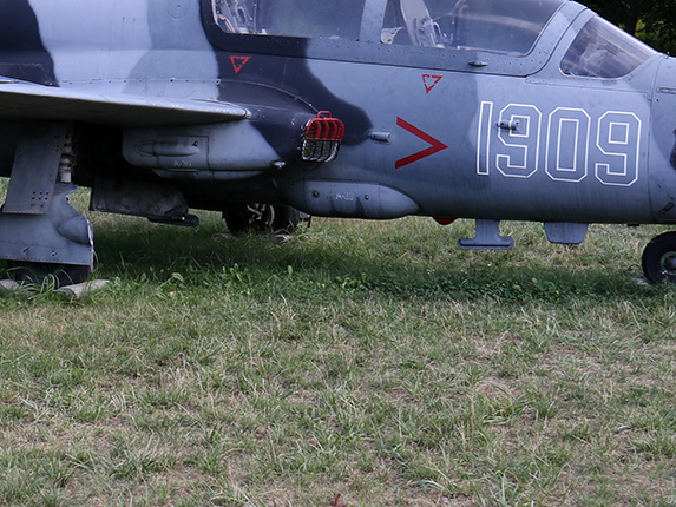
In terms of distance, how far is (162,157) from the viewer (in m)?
8.77

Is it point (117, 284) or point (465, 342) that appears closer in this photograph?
point (465, 342)

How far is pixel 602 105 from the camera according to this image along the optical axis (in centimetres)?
836

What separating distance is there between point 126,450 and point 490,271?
465 centimetres

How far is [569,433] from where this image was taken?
591cm

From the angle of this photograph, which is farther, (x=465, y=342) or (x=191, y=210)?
(x=191, y=210)

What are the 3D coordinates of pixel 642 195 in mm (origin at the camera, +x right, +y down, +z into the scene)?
(1926, -388, 8323)

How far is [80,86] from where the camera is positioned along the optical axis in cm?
909

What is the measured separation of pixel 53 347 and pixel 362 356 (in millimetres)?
1765

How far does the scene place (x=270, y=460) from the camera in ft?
17.8

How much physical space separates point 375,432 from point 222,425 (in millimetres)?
705

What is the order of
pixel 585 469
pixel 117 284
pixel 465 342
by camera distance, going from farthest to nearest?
pixel 117 284 > pixel 465 342 > pixel 585 469

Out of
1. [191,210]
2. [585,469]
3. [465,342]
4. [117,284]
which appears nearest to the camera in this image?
[585,469]

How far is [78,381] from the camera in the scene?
21.5 ft

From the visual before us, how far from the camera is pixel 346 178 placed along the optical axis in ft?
28.9

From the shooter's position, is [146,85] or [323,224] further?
[323,224]

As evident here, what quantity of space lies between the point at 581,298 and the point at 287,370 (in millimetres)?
2609

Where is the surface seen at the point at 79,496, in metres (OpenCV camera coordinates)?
(-1.03, 0.96, 5.00)

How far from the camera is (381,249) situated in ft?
34.5

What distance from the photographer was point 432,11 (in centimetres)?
878

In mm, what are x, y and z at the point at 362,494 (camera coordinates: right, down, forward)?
(85, 939, 5103)

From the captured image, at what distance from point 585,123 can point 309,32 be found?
2026mm

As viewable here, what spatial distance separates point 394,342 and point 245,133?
79.2 inches
